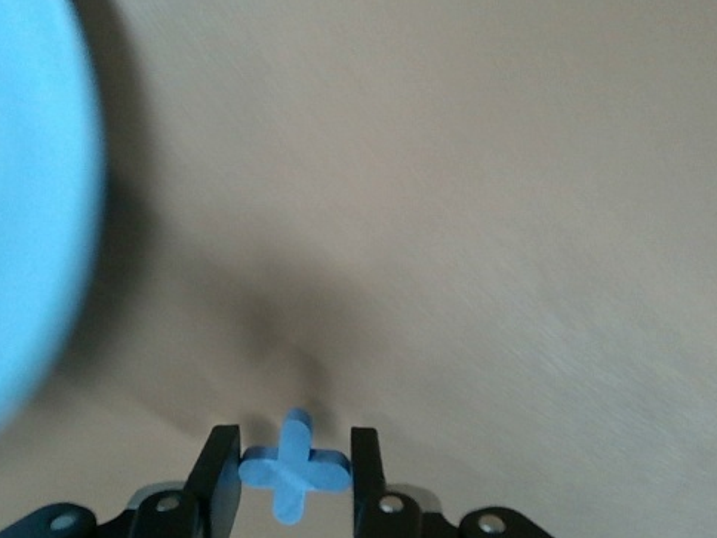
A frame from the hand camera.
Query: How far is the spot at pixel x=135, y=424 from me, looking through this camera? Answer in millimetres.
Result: 173 millimetres
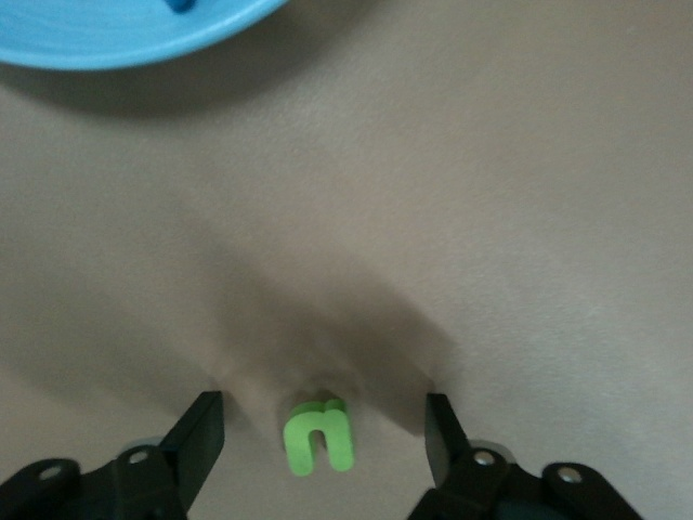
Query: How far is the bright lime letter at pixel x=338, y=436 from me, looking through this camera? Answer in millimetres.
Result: 146 millimetres
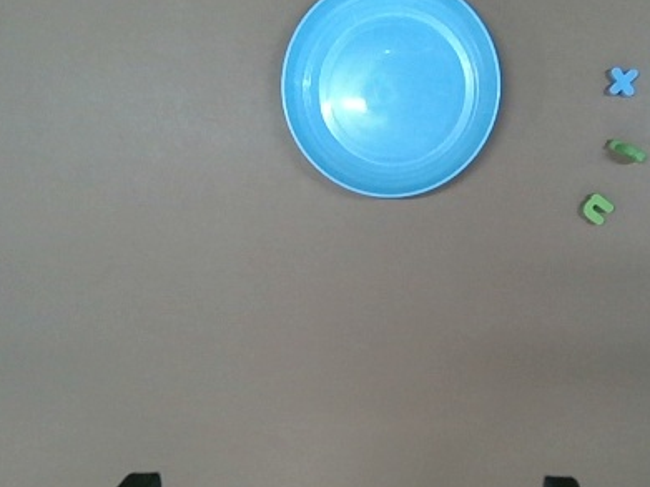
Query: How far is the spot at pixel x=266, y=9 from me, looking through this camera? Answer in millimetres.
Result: 619 millimetres
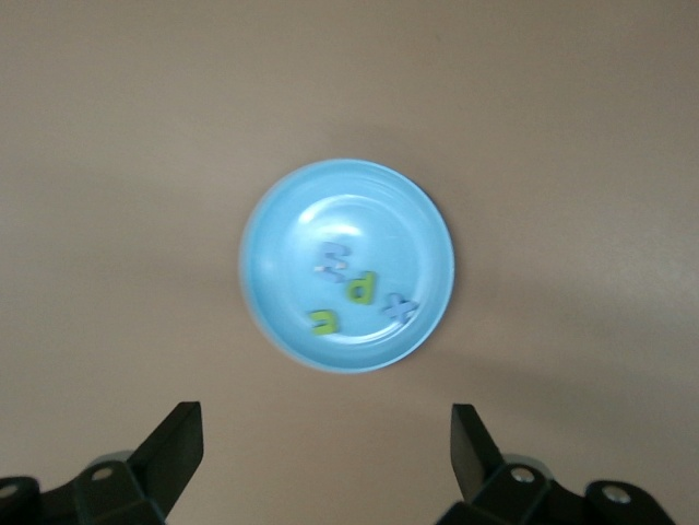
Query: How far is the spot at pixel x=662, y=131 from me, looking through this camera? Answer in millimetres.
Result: 368 millimetres
